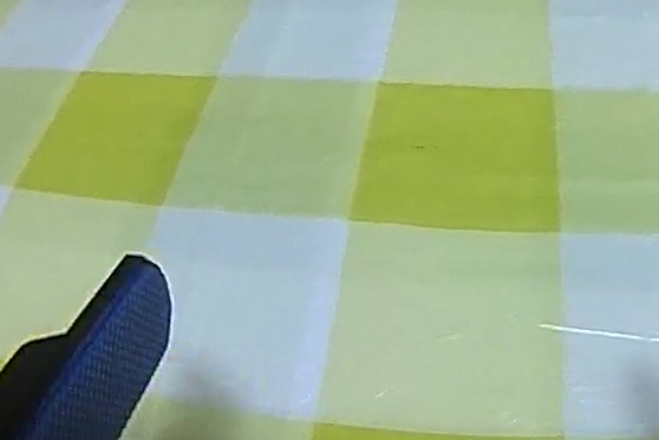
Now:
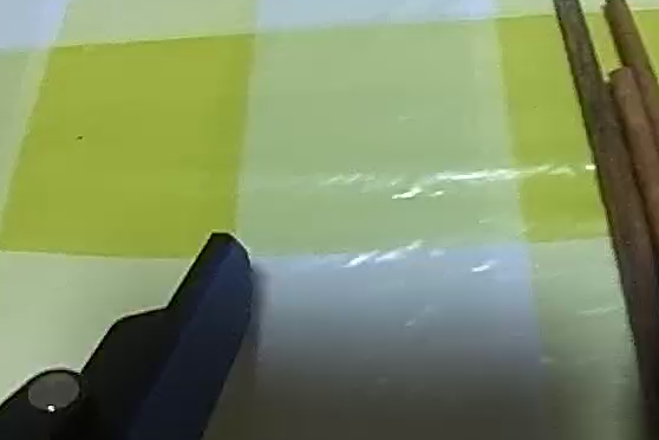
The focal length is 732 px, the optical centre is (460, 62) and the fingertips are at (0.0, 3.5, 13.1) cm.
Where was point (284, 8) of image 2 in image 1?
[569, 75]
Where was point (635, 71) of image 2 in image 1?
out of view
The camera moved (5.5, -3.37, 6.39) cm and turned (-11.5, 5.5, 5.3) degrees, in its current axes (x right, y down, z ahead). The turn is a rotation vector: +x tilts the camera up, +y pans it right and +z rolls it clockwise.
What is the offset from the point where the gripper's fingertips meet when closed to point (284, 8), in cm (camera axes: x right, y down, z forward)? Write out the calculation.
In image 1: (569, 75)
Lens distortion: small
Without the rotation = (569, 75) rotated by (11.5, -5.5, -5.3) degrees = (493, -80)
Parallax in x = 493 - 284 = 209 px
Pixels from centre = 493 - 460 = 33 px
Depth = (focal length * move right - pixels from centre * move ahead) / parallax = (732 * 5.5 - 33 * 6.39) / 209 = (4026 - 210.87) / 209 = 3815.13 / 209 = 18.3 cm
Right of the camera = (x - centre x) * depth / focal length = (284 - 460) * 18.3 / 732 = -4.4 cm
Down from the camera = (y - centre y) * depth / focal length = (8 - 62) * 18.3 / 732 = -1.4 cm
Offset = (right, down, depth) - fingertips = (-4.4, -1.4, 18.3) - (0.0, 3.5, 13.1) = (-4.4, -4.9, 5.2) cm
Would the fingertips close on that exact spot? no
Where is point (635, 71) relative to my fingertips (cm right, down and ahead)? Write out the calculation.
In image 1: out of view, so can't triangulate
Depth by eye: about 16.0 cm
Right of the camera = (x - centre x) * depth / focal length = (635 - 460) * 16.0 / 732 = 3.8 cm
Down from the camera = (y - centre y) * depth / focal length = (71 - 62) * 16.0 / 732 = 0.2 cm
Offset = (right, down, depth) - fingertips = (3.8, 0.2, 16.0) - (0.0, 3.5, 13.1) = (3.8, -3.3, 2.9) cm
Would the fingertips close on that exact spot? no
